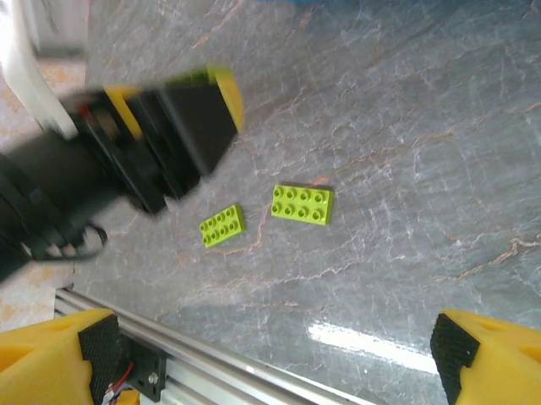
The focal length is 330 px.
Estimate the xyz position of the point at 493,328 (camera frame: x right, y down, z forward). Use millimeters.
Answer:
(52, 31, 77)

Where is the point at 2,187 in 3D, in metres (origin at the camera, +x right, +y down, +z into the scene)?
(-0.125, -0.006, 0.151)

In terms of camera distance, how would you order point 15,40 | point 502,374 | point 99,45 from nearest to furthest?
1. point 502,374
2. point 15,40
3. point 99,45

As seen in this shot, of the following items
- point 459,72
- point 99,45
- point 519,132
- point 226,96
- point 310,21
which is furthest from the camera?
point 99,45

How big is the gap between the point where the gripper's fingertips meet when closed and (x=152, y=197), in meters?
0.113

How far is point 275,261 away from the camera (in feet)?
1.129

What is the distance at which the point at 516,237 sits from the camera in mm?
219

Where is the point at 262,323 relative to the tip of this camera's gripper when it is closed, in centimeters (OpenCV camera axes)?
(-1.3, 9.7, 25.8)

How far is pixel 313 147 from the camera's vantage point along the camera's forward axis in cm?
32.4

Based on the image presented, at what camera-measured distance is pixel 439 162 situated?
0.251m

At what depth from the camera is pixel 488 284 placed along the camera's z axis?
0.747 feet

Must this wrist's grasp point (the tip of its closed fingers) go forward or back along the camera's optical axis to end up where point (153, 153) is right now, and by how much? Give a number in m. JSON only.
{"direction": "forward", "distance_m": 0.082}

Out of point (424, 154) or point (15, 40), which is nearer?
point (15, 40)

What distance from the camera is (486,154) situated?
0.233m

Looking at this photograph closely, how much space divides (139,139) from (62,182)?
0.143 ft

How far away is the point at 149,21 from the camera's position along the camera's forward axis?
531 millimetres

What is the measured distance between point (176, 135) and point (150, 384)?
421 mm

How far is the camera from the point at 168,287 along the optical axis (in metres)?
0.459

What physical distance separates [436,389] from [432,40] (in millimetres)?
268

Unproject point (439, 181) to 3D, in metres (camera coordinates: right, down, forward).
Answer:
(0.127, -0.014, 0.251)

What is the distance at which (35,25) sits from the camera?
0.153 meters

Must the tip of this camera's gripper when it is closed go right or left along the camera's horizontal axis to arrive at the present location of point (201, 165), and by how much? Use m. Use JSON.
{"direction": "left", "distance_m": 0.041}

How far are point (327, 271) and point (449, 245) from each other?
4.21 inches

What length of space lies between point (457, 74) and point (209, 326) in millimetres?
366

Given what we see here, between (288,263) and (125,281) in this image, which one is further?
(125,281)

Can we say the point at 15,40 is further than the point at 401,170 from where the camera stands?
No

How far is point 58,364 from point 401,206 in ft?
0.821
